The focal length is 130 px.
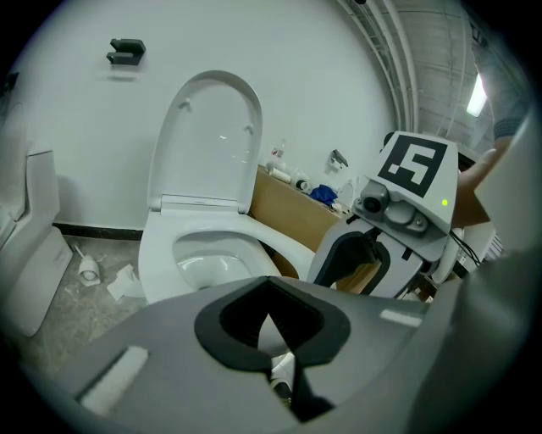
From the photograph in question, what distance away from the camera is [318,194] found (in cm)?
51.3

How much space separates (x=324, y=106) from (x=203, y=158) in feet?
3.468

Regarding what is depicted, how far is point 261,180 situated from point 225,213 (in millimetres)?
207

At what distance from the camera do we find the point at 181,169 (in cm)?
37.6

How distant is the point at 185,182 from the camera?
0.402 m

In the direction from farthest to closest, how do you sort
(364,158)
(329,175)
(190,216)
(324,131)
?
(364,158), (329,175), (324,131), (190,216)

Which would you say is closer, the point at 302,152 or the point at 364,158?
the point at 302,152

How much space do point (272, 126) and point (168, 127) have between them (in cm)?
63.5

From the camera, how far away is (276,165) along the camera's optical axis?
2.045ft

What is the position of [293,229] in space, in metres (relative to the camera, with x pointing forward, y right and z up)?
(0.409, 0.077, -0.047)

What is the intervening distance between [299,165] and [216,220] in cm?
84.5

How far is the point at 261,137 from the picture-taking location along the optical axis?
47.5cm

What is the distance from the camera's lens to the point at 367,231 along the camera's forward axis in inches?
4.60

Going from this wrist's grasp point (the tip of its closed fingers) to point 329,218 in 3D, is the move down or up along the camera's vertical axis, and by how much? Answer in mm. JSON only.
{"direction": "up", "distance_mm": 44}

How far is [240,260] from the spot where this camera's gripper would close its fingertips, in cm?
40.5

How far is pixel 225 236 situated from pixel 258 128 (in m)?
0.447

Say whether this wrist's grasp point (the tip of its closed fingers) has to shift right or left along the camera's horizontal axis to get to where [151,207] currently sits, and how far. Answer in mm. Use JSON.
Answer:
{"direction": "left", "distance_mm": 389}

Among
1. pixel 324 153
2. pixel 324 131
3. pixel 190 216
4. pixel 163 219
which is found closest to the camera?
pixel 163 219

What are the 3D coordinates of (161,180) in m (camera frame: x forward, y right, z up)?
(0.342, -0.359, 0.112)

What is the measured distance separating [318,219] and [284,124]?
0.758 meters

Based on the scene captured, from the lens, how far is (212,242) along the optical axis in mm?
431

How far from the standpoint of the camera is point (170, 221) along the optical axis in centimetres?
33.8

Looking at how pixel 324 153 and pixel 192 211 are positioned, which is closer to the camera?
pixel 192 211

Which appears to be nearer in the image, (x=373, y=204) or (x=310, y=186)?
(x=373, y=204)

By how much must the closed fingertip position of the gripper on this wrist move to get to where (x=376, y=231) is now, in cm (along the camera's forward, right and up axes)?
(0.4, 10.7, 3.5)

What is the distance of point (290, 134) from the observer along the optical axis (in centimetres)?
82.5

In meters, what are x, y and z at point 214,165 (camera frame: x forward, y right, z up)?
(0.445, -0.208, 0.186)
